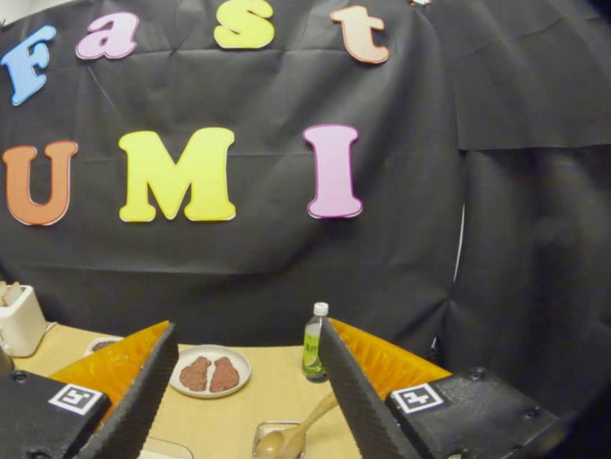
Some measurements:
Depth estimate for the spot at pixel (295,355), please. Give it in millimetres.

~685 mm

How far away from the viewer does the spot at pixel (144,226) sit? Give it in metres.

~0.730 m

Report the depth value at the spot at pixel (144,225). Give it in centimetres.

~73.0 cm

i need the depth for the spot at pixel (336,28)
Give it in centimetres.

~77.3 cm

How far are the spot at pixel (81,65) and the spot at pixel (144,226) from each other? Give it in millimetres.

~663 mm

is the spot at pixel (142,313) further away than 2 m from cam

Nope

